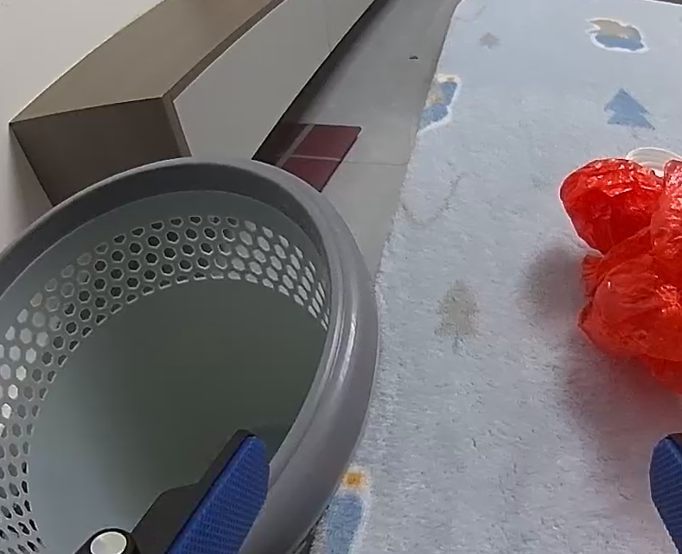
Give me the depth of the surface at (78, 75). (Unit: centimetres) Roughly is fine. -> approximately 73 cm
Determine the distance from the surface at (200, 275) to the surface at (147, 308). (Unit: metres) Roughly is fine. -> approximately 0.05 m
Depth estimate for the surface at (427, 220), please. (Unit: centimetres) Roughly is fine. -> approximately 27 cm
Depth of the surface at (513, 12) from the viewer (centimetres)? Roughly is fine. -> approximately 47 cm
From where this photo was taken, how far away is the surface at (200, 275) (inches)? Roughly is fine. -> approximately 14 in
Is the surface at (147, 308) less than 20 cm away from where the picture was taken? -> no
